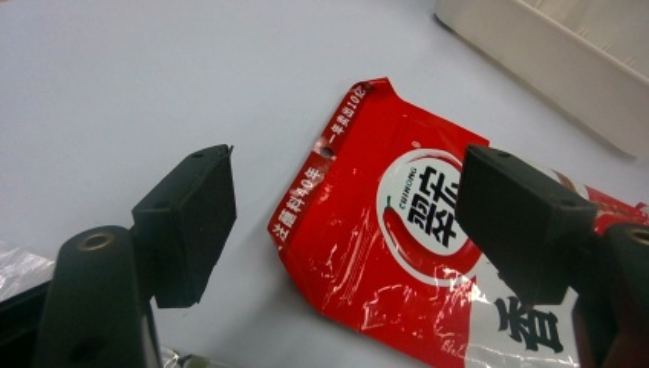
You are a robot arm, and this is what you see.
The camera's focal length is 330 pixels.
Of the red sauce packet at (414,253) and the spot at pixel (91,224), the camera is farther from the red sauce packet at (414,253).
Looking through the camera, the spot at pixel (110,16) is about 21.1cm away.
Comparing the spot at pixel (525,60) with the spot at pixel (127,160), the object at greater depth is the spot at pixel (525,60).
